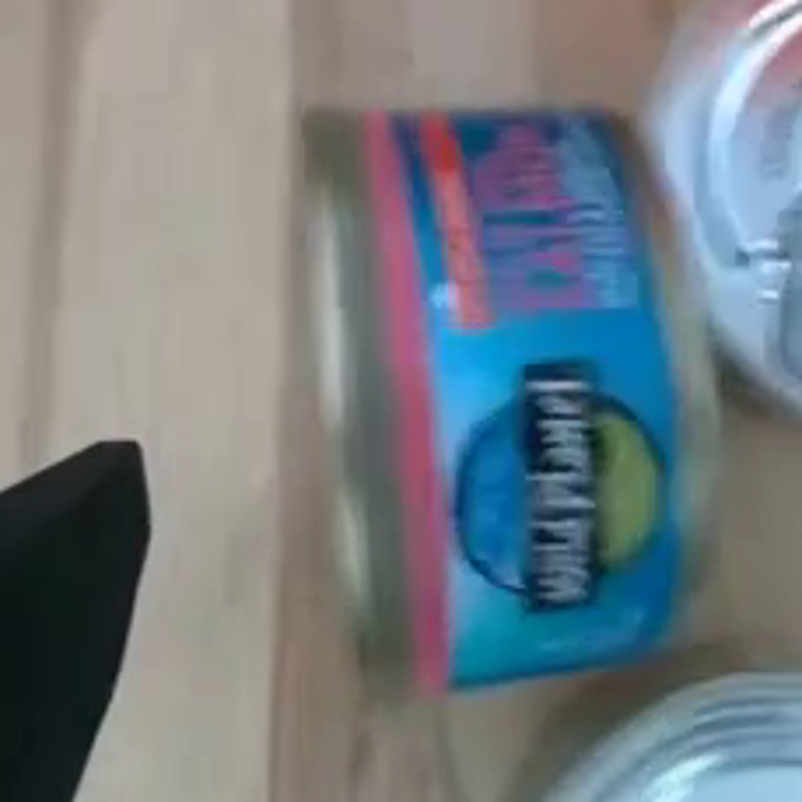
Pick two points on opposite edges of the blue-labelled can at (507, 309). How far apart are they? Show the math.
Physical size: about 7.7 cm
Endpoints: (494, 108), (533, 678)
Size in the image = sqrt((533 - 494)^2 + (678 - 108)^2) = 571 px
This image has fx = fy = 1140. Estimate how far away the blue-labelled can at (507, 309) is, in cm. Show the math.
Distance = focal length * physical size / size in the image = 1140 * 7.7 / 571 = 15.4 cm
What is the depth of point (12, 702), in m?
0.080
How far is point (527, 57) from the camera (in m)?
0.218
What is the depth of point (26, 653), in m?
0.082
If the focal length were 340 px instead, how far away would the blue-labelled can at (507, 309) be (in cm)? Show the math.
Distance = focal length * physical size / size in the image = 340 * 7.7 / 571 = 4.6 cm
